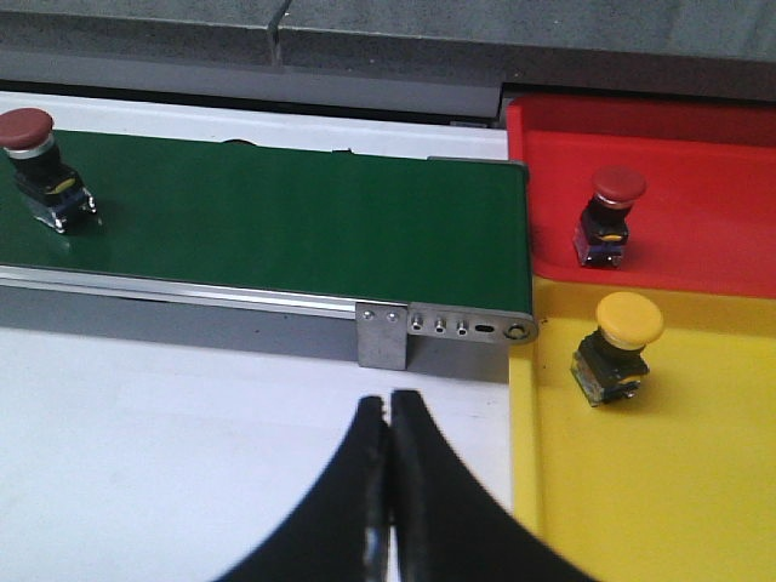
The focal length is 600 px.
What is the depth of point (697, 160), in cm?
57.6
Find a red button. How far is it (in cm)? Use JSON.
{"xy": [26, 127], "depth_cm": 35.9}
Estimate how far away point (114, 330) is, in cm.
44.3
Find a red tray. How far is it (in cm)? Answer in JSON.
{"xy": [701, 223], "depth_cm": 51.5}
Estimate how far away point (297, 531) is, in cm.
7.0
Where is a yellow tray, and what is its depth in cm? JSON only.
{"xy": [650, 488], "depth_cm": 35.8}
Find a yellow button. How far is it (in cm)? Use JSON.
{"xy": [628, 318], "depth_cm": 34.9}
